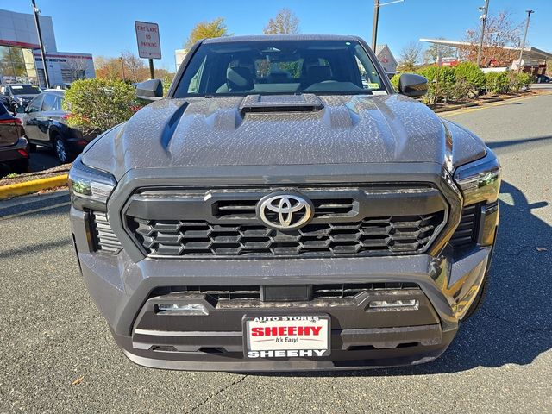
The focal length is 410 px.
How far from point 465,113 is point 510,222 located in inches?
508

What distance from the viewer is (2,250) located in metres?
3.68

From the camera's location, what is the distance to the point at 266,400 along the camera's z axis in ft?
6.63

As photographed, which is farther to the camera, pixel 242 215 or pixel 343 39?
pixel 343 39

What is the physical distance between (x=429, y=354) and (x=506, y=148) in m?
7.58

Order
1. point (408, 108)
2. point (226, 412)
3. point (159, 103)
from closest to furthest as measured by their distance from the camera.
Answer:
point (226, 412) → point (408, 108) → point (159, 103)

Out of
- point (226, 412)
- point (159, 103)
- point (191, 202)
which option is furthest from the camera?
point (159, 103)

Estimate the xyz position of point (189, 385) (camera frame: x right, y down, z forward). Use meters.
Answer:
(-0.45, 0.92, 2.12)

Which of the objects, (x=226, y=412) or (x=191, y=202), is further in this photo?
(x=226, y=412)

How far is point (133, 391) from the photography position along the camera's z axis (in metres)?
2.07

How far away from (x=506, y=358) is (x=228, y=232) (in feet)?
5.77

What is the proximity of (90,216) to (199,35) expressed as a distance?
47066mm

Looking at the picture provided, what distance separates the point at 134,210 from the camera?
1649mm

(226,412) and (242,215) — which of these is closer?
(242,215)

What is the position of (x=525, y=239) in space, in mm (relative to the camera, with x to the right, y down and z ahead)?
(2296, 297, 3770)

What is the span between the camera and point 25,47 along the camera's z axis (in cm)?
4219

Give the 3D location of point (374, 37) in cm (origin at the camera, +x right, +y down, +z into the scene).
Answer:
(452, -775, 1875)

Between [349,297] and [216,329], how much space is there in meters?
0.56

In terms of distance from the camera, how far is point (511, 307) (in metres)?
2.73

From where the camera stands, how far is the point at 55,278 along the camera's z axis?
3189 millimetres

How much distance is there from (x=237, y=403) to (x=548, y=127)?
40.9 feet

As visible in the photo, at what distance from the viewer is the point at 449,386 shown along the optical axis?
6.85 feet

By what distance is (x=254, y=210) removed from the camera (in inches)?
64.7
